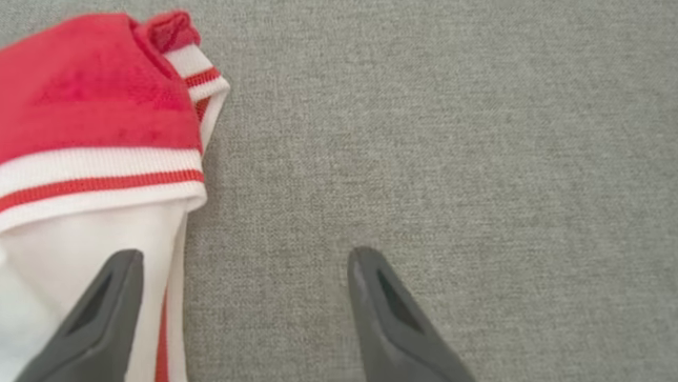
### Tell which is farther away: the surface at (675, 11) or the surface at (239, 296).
surface at (675, 11)

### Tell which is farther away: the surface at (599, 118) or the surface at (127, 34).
surface at (599, 118)

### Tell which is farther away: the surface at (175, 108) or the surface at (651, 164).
surface at (651, 164)

